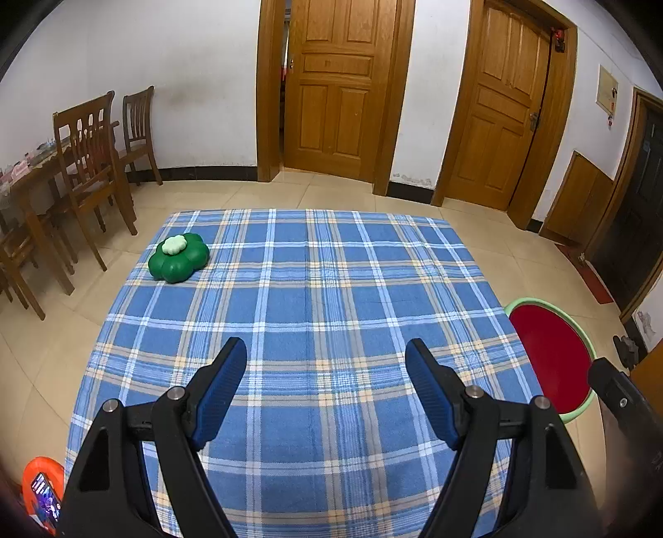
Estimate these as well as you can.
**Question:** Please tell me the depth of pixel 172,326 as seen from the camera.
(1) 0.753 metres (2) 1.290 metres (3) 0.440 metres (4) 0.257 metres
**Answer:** 4

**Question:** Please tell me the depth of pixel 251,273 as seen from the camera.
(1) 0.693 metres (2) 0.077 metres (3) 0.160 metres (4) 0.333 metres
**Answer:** 4

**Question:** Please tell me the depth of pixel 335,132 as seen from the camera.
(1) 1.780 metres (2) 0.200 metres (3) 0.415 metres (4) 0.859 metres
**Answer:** 1

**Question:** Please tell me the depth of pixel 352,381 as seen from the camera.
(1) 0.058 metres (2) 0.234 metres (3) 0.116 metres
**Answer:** 2

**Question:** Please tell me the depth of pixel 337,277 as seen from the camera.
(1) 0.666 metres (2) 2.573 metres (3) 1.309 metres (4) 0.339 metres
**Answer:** 4

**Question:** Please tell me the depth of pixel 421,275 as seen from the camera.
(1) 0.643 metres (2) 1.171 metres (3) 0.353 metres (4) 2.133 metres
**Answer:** 3

